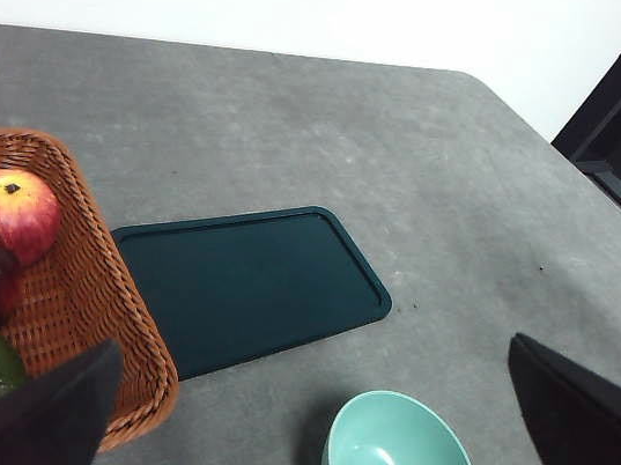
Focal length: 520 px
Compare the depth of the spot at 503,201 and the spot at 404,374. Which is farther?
spot at 503,201
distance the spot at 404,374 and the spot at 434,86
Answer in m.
0.738
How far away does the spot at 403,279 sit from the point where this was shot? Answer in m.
0.618
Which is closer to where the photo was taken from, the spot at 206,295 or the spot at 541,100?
spot at 206,295
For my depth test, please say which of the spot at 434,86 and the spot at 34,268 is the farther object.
spot at 434,86
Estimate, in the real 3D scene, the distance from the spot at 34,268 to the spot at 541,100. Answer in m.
1.421
